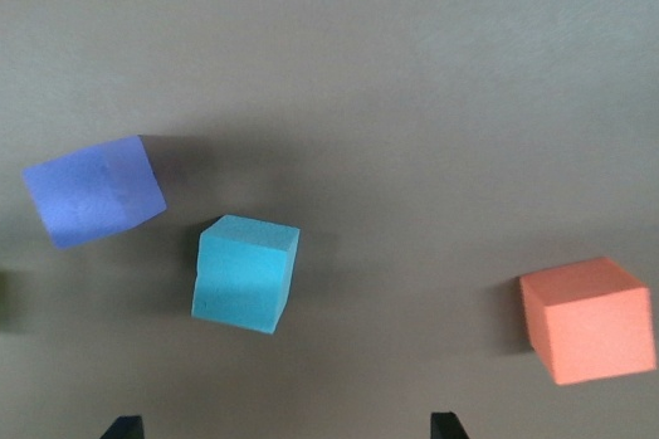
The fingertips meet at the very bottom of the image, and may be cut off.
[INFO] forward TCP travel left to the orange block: 0.144 metres
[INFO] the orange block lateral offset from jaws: right: 0.182 metres
